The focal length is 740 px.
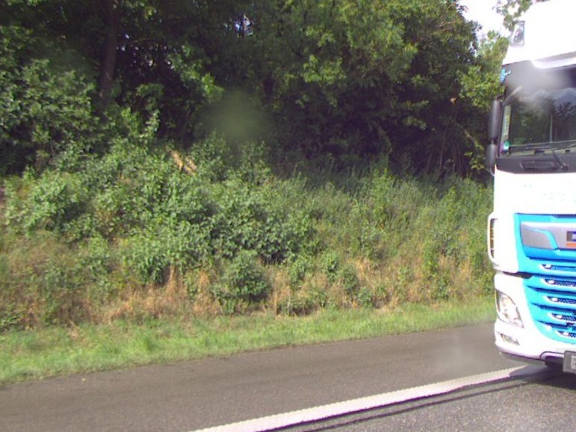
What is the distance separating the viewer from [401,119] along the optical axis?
78.4ft

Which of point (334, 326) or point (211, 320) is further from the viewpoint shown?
point (211, 320)

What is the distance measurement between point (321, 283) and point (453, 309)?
8.71 feet

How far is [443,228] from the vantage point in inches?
716

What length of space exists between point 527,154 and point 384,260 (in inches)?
380

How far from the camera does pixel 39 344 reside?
10320mm

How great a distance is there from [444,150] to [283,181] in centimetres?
861

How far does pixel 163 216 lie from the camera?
46.6 ft

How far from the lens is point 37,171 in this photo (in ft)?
47.2

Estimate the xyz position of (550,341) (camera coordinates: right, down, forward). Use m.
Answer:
(2.50, 1.15, 6.92)

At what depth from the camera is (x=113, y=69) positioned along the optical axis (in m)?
19.3

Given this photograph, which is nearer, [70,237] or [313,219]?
[70,237]

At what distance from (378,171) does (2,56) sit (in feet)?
32.8

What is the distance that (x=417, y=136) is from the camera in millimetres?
25370

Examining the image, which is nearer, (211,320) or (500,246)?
(500,246)

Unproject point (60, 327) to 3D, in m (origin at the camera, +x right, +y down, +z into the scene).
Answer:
(-3.34, 1.58, 10.96)

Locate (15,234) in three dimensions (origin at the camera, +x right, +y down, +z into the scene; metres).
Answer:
(-4.53, 0.31, 12.44)

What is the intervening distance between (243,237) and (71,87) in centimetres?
450

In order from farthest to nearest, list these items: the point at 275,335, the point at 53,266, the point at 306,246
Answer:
the point at 306,246
the point at 53,266
the point at 275,335

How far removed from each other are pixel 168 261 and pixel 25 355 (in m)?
4.05

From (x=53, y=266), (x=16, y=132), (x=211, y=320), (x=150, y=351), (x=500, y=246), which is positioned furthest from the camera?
(x=16, y=132)

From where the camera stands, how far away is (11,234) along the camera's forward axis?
40.0ft

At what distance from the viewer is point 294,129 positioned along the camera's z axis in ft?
70.4
